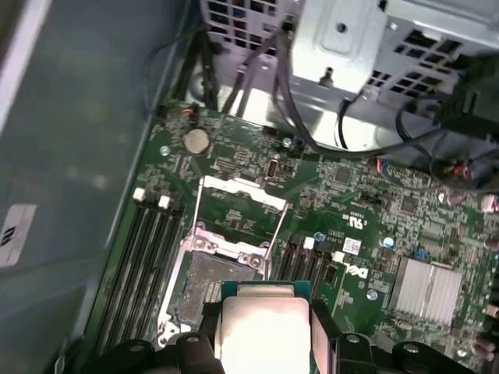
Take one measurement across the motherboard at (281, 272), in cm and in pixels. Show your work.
Physical size ≈ 30.1 cm
Edge pixels: (120, 225), (481, 331)
Size in the image = √((481 - 120)² + (331 - 225)²) = 376 px
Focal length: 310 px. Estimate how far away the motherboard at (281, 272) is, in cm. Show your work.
Depth = focal length × physical size / size in the image = 310 × 30.1 / 376 = 24.8 cm
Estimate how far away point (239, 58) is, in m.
0.281
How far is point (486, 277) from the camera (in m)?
0.246
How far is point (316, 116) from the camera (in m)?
0.273
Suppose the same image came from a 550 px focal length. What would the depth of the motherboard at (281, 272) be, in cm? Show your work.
Depth = focal length × physical size / size in the image = 550 × 30.1 / 376 = 44.0 cm
